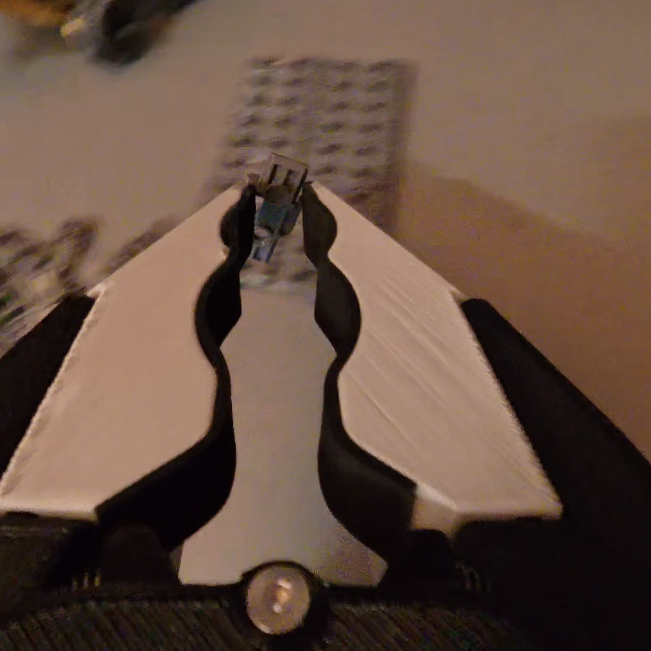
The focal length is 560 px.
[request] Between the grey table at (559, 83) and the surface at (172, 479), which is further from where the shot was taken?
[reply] the grey table at (559, 83)
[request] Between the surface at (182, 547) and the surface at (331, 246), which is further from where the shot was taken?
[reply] the surface at (182, 547)
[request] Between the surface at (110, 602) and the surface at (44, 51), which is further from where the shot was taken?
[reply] the surface at (44, 51)
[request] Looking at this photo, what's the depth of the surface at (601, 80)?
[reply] 9 inches
